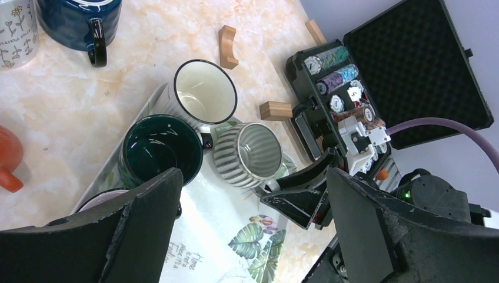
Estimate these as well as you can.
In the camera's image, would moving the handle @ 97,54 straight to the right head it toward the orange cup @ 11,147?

No

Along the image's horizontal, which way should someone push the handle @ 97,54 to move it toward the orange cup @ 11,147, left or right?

Left

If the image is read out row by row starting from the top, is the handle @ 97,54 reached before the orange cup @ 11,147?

Yes

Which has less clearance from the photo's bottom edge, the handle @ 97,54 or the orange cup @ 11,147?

The orange cup

